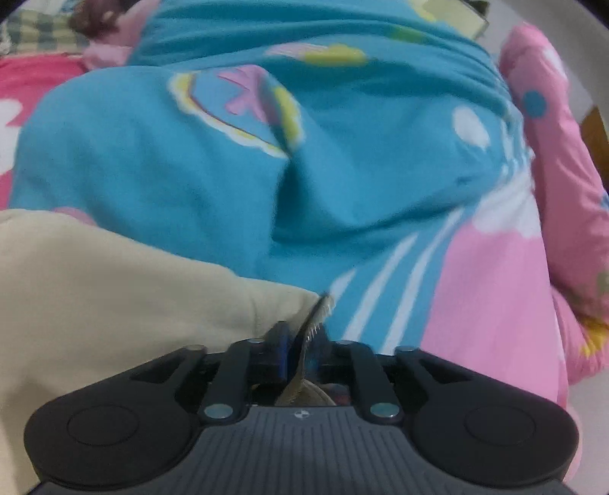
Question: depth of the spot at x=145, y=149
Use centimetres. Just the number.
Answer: 12.8

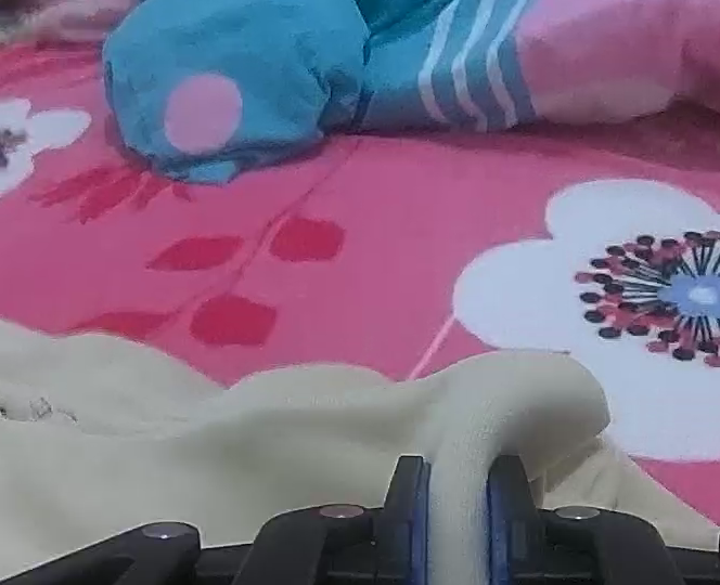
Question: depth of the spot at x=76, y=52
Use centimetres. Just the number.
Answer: 90.5

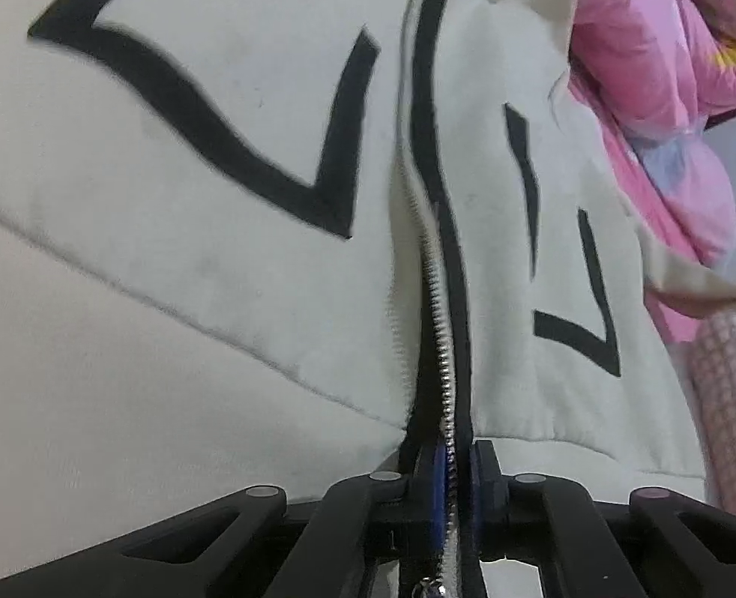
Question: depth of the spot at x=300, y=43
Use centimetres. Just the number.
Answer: 20.9

